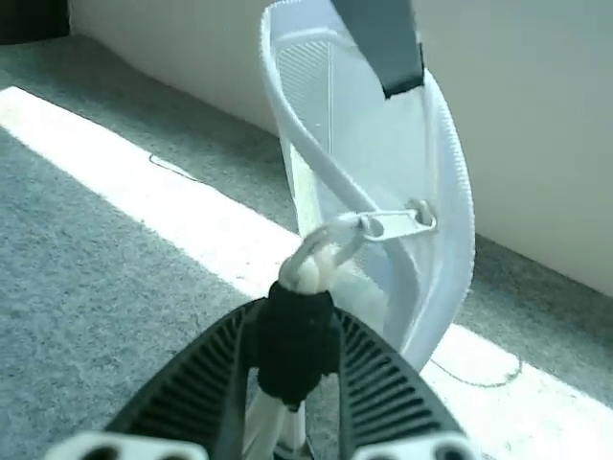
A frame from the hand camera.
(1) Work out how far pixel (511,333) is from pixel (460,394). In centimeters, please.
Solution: 9.1 cm
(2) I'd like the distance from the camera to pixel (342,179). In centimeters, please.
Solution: 13.3 cm
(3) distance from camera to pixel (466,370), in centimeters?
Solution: 31.8 cm
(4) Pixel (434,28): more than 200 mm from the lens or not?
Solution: Yes
